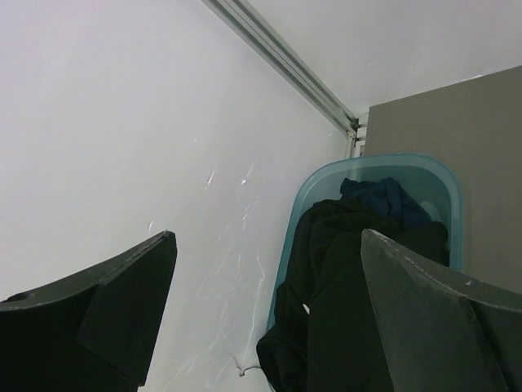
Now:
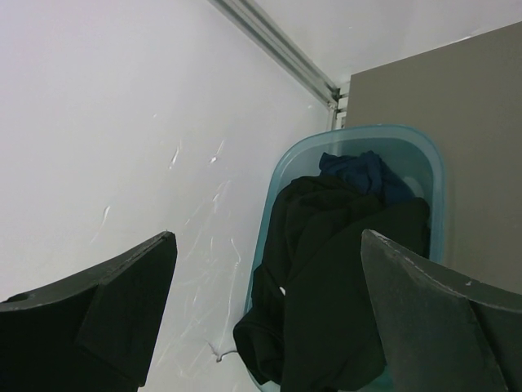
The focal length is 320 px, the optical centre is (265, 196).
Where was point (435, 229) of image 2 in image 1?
[454, 252]
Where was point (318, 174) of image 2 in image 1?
[339, 198]
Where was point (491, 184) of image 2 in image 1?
[506, 211]
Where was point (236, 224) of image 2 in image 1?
[262, 243]
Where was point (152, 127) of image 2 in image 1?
[192, 151]
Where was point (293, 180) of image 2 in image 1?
[315, 203]
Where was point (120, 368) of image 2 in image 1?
on the gripper
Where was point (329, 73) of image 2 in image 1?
[348, 104]
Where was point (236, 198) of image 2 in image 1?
[262, 219]
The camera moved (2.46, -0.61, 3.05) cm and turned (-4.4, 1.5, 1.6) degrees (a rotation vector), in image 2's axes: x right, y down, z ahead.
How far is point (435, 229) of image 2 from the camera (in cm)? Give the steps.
In image 1: (454, 252)
Lens distortion: small
With the camera's turn undone = (454, 252) rotated by (4.4, -1.5, -1.6) degrees = (442, 221)
Parallax in y = 221 - 229 = -8 px, too small to triangulate
Depth by eye ≈ 33.7 cm
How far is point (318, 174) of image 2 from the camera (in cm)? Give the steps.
In image 1: (339, 198)
Lens distortion: small
With the camera's turn undone = (339, 198) rotated by (4.4, -1.5, -1.6) degrees = (330, 172)
Parallax in x = 330 - 318 = 12 px
Pixels from centre = 330 - 265 = 65 px
Depth = (focal length × move right - pixels from centre × move ahead) / parallax = (320 × 2.46 - 65 × 3.05) / 12 = (787.2 - 198.25) / 12 = 588.95 / 12 = 49.1 cm
